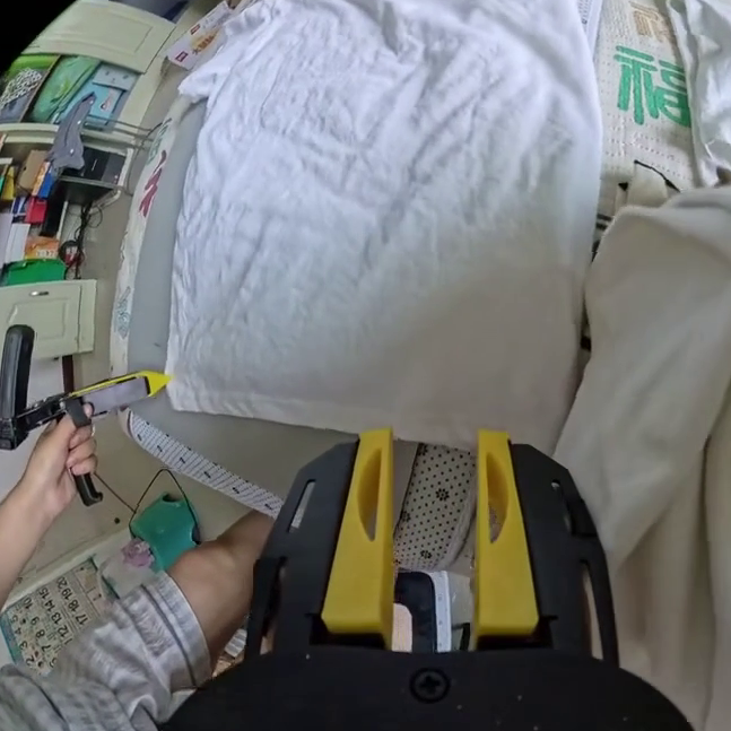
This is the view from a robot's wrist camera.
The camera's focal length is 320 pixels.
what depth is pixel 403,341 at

Maybe 23.0 cm.

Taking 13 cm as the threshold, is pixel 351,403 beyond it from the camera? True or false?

True

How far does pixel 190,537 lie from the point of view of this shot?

I'd estimate 112.4 cm.

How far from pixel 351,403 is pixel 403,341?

6.3 cm or so.

